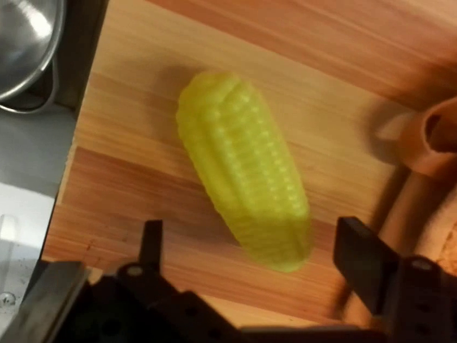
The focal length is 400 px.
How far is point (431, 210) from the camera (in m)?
0.163
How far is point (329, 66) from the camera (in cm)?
14.7
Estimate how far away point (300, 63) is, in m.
0.146
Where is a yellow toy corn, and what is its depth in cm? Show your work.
Position in the image: (235, 145)
Edges: (207, 192), (288, 151)
Span in the image = sqrt((288 - 207)**2 + (192 - 151)**2) = 91 px
Actual span ~ 3.2 cm
Depth = focal length * actual span / span in the image = 400 * 3.2 / 91 = 14.1 cm
